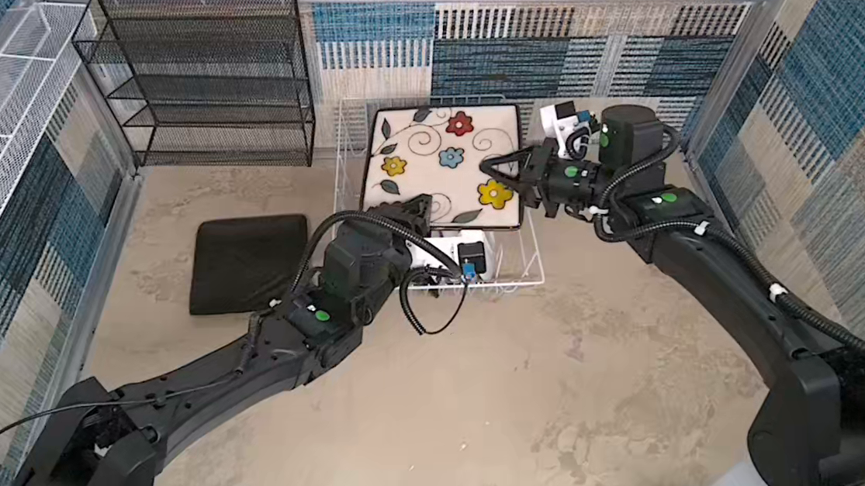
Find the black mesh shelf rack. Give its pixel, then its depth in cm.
(200, 77), 111.7 cm
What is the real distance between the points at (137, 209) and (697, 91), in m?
1.125
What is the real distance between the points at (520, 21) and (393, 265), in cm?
59.1
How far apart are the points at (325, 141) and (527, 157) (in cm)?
57.8
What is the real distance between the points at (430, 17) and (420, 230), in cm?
48.8
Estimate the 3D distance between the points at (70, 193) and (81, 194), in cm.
3.4
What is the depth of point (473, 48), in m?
1.090
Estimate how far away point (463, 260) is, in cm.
67.2
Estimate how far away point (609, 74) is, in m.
1.142
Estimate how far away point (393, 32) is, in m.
1.058
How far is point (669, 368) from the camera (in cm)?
93.1
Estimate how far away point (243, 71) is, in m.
1.113
